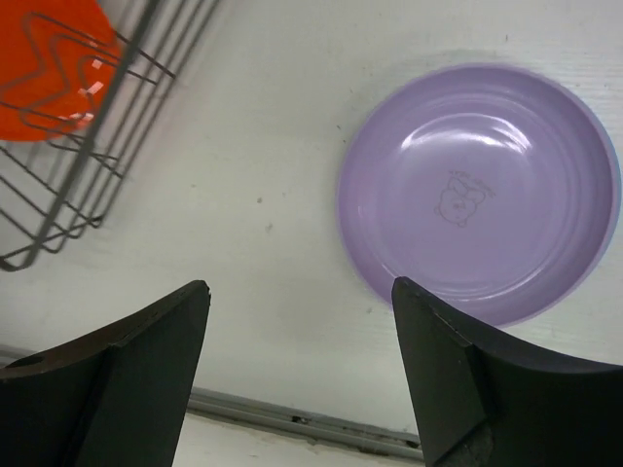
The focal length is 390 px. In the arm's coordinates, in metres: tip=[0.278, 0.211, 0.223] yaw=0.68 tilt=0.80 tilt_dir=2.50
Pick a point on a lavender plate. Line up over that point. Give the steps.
Lavender plate: at (479, 190)
Spot straight below the gripper: (360, 238)
Gap right in the picture: about 0.093 m
Gap up in the picture: about 0.038 m
Picture right, in the arm's axes = (cos(yaw), sin(yaw)) = (cos(0.68), sin(0.68)) = (0.778, 0.629)
Picture up, in the arm's axes = (-sin(yaw), cos(yaw)) = (-0.629, 0.778)
Move = gap right * picture right + gap up * picture up = 0.093 * (0.778, 0.629) + 0.038 * (-0.629, 0.778) = (0.048, 0.088) m
Goal = tip + move = (0.278, 0.211) + (0.048, 0.088) = (0.326, 0.299) m
Length of the move = sqrt(0.048^2 + 0.088^2) = 0.100 m
Already lined up (within 0.02 m)? 0.100 >= 0.02, so no
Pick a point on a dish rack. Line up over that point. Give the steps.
Dish rack: at (40, 187)
Spot straight below the gripper: (360, 238)
Gap right in the picture: about -0.351 m
Gap up in the picture: about 0.050 m
Picture right, in the arm's axes = (cos(yaw), sin(yaw)) = (cos(0.68), sin(0.68)) = (0.778, 0.629)
Picture up, in the arm's axes = (-sin(yaw), cos(yaw)) = (-0.629, 0.778)
Move = gap right * picture right + gap up * picture up = -0.351 * (0.778, 0.629) + 0.050 * (-0.629, 0.778) = (-0.305, -0.182) m
Goal = tip + move = (0.278, 0.211) + (-0.305, -0.182) = (-0.027, 0.029) m
Length of the move = sqrt((-0.305)^2 + (-0.182)^2) = 0.355 m
Already lined up (within 0.02 m)? 0.355 >= 0.02, so no
